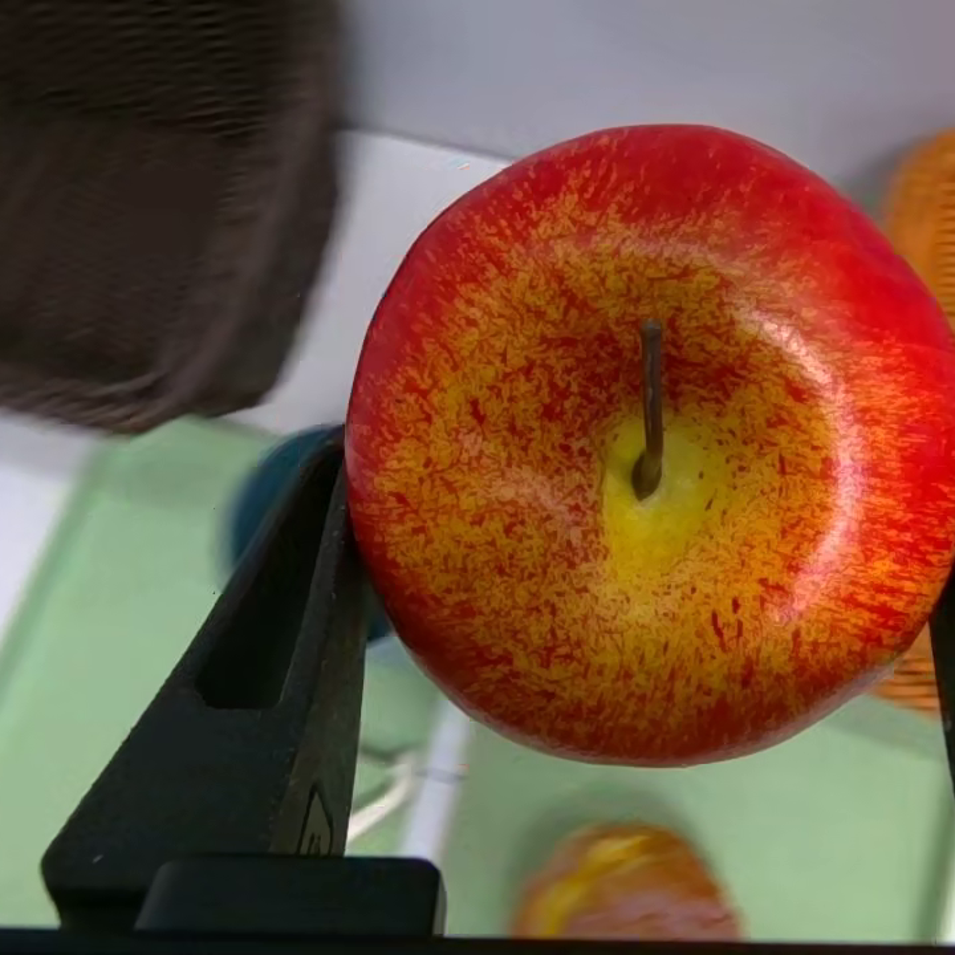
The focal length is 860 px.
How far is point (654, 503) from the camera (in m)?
0.09
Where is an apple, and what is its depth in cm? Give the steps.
Location: (651, 621)
Edges: (658, 125), (658, 764)
Span in the image = 764 − 125 = 639 px
Physical span ≈ 6.9 cm
Depth = focal length × physical span / span in the image = 860 × 6.9 / 639 = 9.3 cm
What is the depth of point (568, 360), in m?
0.09
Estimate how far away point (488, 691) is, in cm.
9.4
